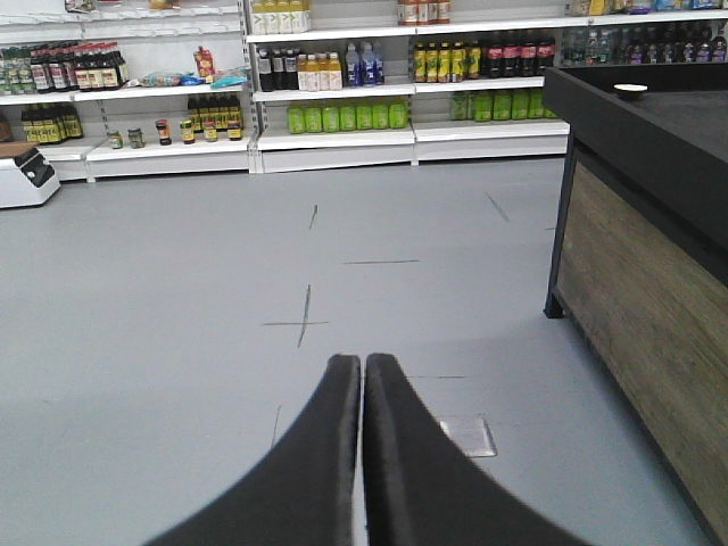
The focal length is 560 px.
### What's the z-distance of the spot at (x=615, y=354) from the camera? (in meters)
Around 1.344 m.

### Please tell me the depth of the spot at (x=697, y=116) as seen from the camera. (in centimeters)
The depth is 130.5 cm.

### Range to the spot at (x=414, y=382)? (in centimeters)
The depth is 155.9 cm.

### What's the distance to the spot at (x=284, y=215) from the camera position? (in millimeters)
Around 2673 mm.

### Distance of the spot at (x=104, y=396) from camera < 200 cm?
Yes.

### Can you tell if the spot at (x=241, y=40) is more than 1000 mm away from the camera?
Yes.

